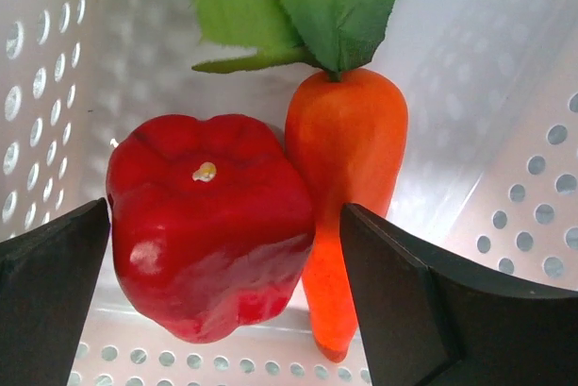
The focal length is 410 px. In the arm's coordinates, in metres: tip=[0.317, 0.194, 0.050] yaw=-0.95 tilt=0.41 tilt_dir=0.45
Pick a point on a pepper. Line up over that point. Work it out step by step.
Pepper: at (210, 219)
Where the gripper would land: (224, 210)
Gap right in the image ≈ -0.005 m
Gap up in the image ≈ 0.016 m, after correcting for the viewing angle (in raw pixels, the point is below the landing spot)
Image right, in the arm's axes = (cos(yaw), sin(yaw)) = (cos(-0.95), sin(-0.95)) = (0.582, -0.813)
Image up, in the arm's axes = (-sin(yaw), cos(yaw)) = (0.813, 0.582)
Move = gap right × image right + gap up × image up = -0.005 × (0.582, -0.813) + 0.016 × (0.813, 0.582) = (0.010, 0.013) m
Target = tip + move = (0.317, 0.194) + (0.010, 0.013) = (0.327, 0.207) m
Length of the move = √(0.010² + 0.013²) = 0.016 m
Already lined up (within 0.02 m)? 0.016 < 0.02, so yes
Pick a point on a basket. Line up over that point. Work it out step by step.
Basket: at (13, 76)
Where the gripper would land: (224, 210)
Gap right in the image ≈ -0.048 m
Gap up in the image ≈ 0.060 m
Image right, in the arm's axes = (cos(yaw), sin(yaw)) = (cos(-0.95), sin(-0.95)) = (0.582, -0.813)
Image up, in the arm's axes = (-sin(yaw), cos(yaw)) = (0.813, 0.582)
Move = gap right × image right + gap up × image up = -0.048 × (0.582, -0.813) + 0.060 × (0.813, 0.582) = (0.021, 0.074) m
Target = tip + move = (0.317, 0.194) + (0.021, 0.074) = (0.338, 0.268) m
Length of the move = √(0.021² + 0.074²) = 0.077 m
Already lined up (within 0.02 m)? 0.077 ≥ 0.02, so no
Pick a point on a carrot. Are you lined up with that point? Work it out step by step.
Carrot: at (347, 172)
Where the gripper would land: (224, 210)
Gap right in the image ≈ 0.043 m
Gap up in the image ≈ 0.016 m
Image right, in the arm's axes = (cos(yaw), sin(yaw)) = (cos(-0.95), sin(-0.95)) = (0.582, -0.813)
Image up, in the arm's axes = (-sin(yaw), cos(yaw)) = (0.813, 0.582)
Move = gap right × image right + gap up × image up = 0.043 × (0.582, -0.813) + 0.016 × (0.813, 0.582) = (0.038, -0.026) m
Target = tip + move = (0.317, 0.194) + (0.038, -0.026) = (0.355, 0.168) m
Length of the move = √(0.038² + (-0.026)²) = 0.046 m
Lined up (within 0.02 m)? 0.046 ≥ 0.02, so no
